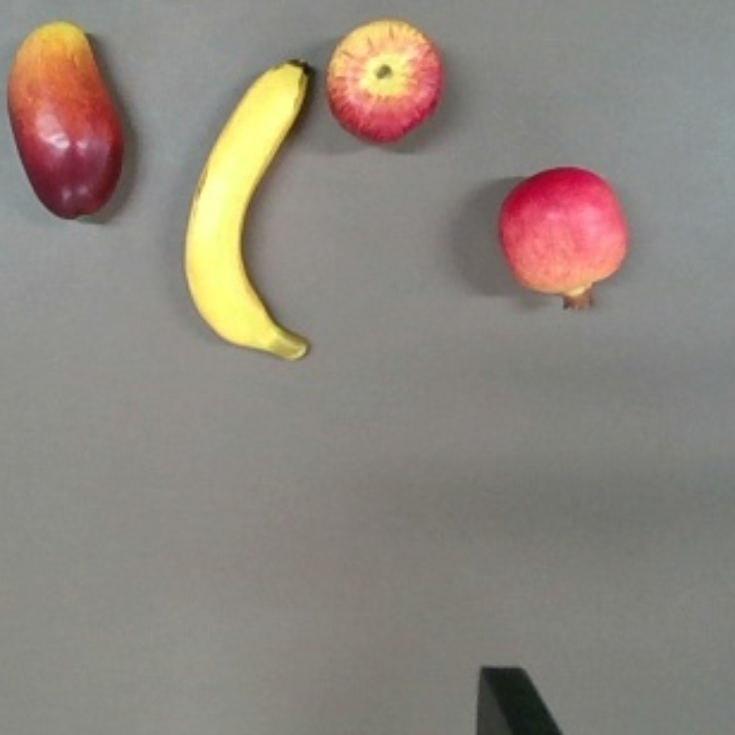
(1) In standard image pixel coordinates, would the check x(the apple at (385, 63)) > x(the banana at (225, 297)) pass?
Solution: Yes.
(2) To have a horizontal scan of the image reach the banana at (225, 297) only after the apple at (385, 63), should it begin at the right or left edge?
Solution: Right.
